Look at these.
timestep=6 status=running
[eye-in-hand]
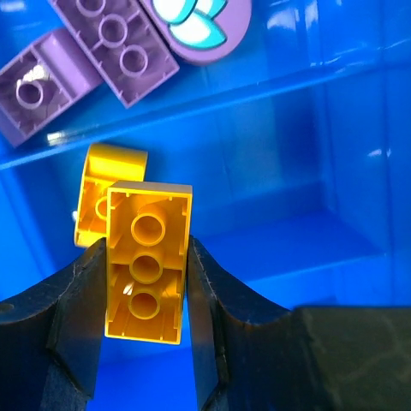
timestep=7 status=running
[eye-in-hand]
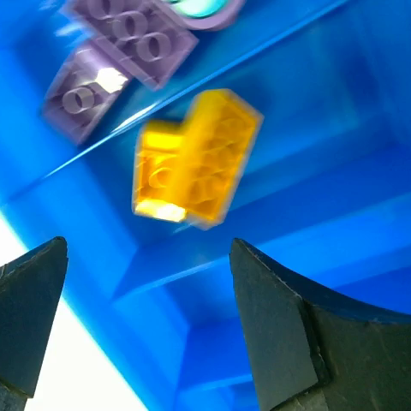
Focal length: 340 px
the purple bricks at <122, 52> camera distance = 18.0cm
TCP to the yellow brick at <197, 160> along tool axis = 5.0cm
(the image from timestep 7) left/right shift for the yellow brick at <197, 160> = Right by 2.5cm
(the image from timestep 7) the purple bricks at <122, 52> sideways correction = Left by 1.5cm
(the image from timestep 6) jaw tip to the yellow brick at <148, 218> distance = 1.9cm
